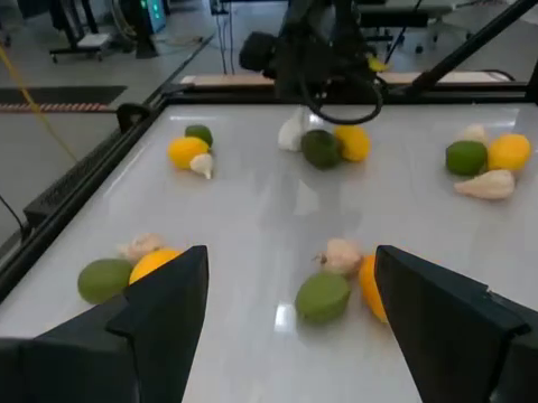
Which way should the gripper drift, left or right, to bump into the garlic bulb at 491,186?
right
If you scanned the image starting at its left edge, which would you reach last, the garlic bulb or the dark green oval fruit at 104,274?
the garlic bulb
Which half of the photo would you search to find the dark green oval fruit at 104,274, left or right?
left
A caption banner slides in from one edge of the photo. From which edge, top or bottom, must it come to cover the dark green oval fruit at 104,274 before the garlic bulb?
bottom
